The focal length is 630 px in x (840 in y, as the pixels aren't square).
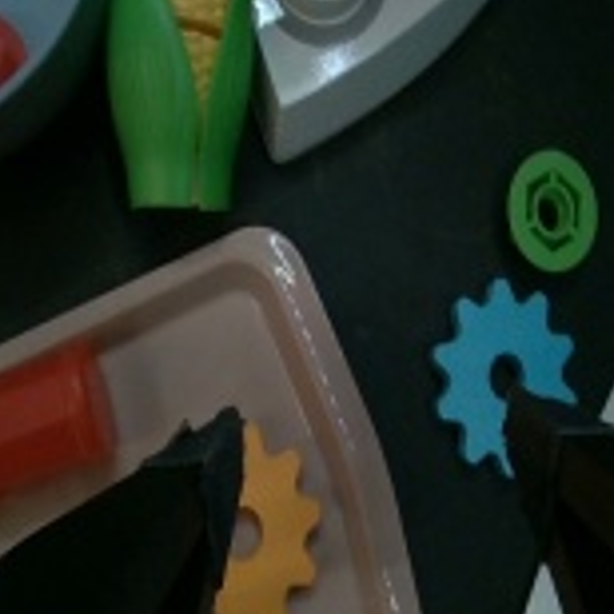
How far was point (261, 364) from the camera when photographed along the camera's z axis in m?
0.22

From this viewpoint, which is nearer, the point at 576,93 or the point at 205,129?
the point at 205,129

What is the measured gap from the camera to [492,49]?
0.24 meters

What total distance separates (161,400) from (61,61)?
0.272ft

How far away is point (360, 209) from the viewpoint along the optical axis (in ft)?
0.74

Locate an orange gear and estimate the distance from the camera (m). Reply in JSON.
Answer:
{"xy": [265, 532], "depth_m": 0.204}

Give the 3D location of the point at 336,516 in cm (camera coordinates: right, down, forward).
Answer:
(1.0, 5.3, 21.0)

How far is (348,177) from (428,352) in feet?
0.18

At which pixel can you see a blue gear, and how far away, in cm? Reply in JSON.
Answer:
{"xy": [496, 364], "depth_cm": 22.2}

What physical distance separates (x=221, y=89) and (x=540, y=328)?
0.413 feet

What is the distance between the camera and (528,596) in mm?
210

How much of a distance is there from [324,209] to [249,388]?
0.180ft

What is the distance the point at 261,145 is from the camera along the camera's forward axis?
22.7 cm

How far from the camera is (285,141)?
0.713ft

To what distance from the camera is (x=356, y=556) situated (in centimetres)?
20.8

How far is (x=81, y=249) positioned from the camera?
0.712ft

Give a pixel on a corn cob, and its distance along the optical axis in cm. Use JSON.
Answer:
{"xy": [185, 25], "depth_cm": 19.4}

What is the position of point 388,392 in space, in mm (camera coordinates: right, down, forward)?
(29, 23, 218)
